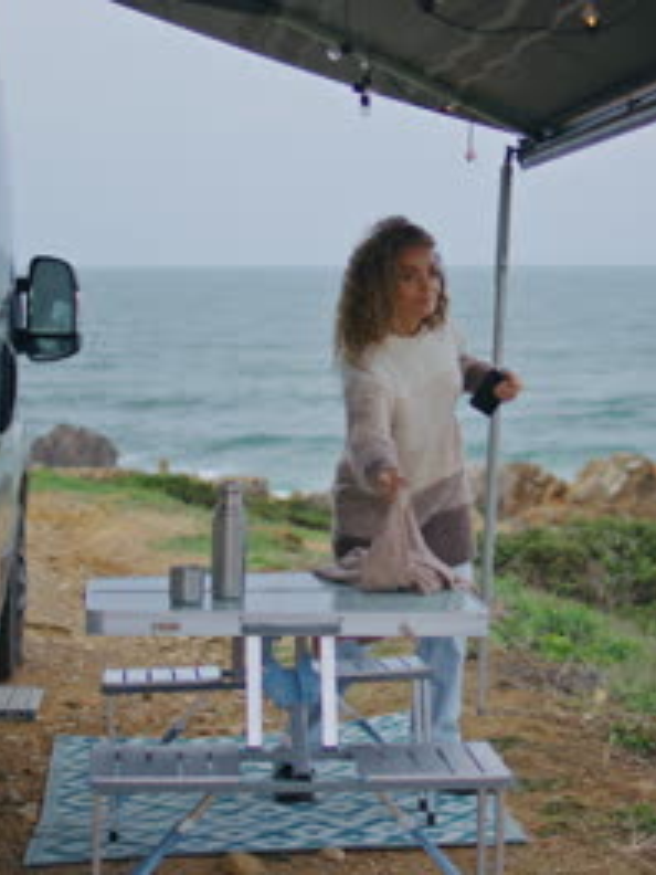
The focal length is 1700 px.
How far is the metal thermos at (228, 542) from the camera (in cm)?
405.9
